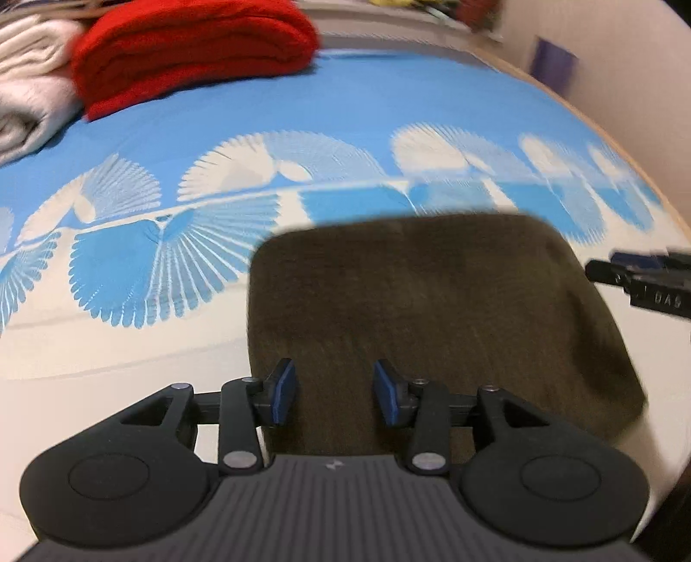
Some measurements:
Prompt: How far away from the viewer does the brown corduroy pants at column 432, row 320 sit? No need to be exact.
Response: 22 cm

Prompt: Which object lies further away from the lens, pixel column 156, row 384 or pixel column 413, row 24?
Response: pixel column 413, row 24

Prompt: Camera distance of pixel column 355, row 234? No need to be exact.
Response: 24 cm

